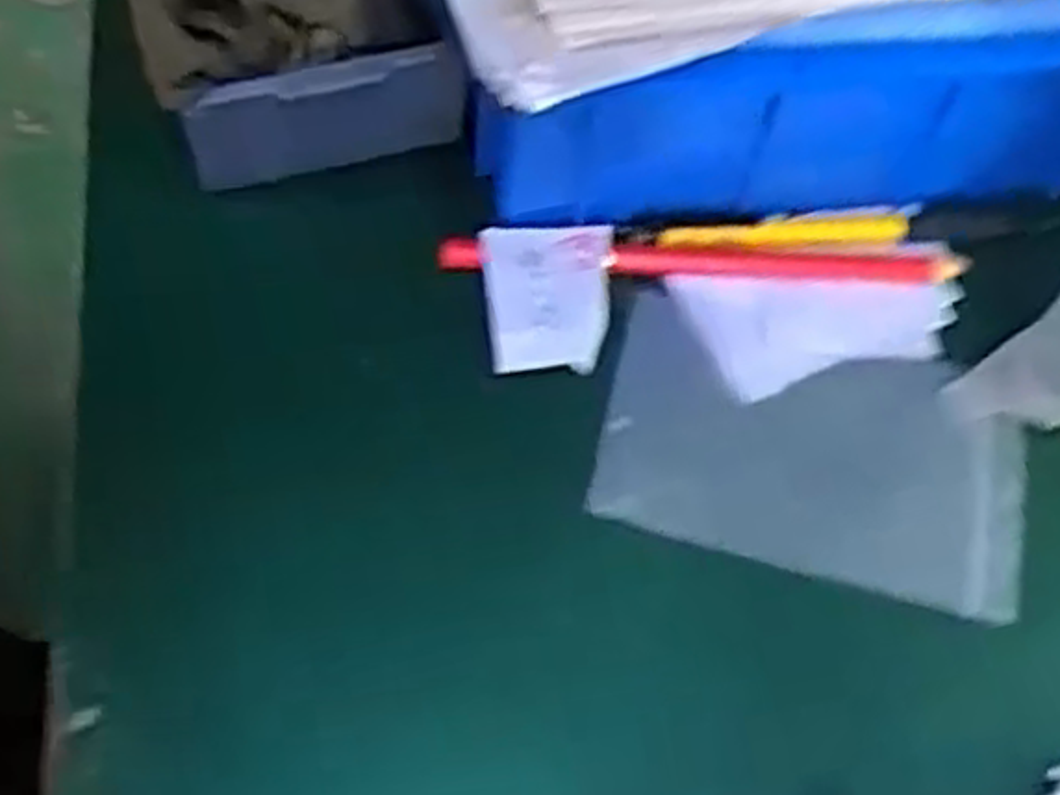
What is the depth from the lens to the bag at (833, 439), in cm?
39.7
